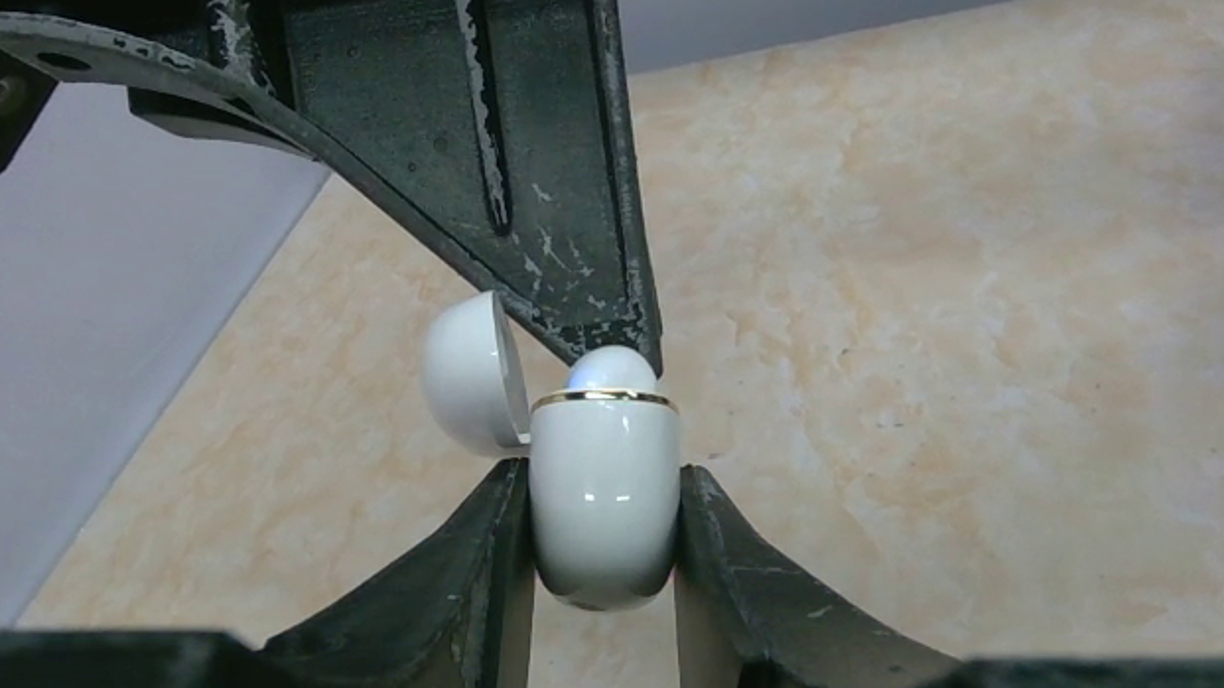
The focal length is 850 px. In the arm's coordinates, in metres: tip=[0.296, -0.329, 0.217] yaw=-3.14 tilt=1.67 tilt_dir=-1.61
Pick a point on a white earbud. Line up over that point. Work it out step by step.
White earbud: pixel (602, 428)
Spot straight below the gripper: (601, 489)
Gap right in the picture ≈ 0.012 m
Gap up in the picture ≈ -0.015 m (measured parallel to the ground, though from here the point appears above the landing spot)
Picture right, in the arm's axes = (cos(yaw), sin(yaw)) = (cos(-3.14), sin(-3.14)) = (-1.000, -0.002)
Picture up, in the arm's axes = (-sin(yaw), cos(yaw)) = (0.002, -1.000)
Move = gap right × picture right + gap up × picture up = 0.012 × (-1.000, -0.002) + (-0.015) × (0.002, -1.000) = (-0.012, 0.015) m
Target = tip + move = (0.296, -0.329) + (-0.012, 0.015) = (0.284, -0.314) m
Length of the move = √((-0.012)² + 0.015²) = 0.019 m
Lined up to begin with (within 0.02 m)? 0.019 < 0.02, so yes
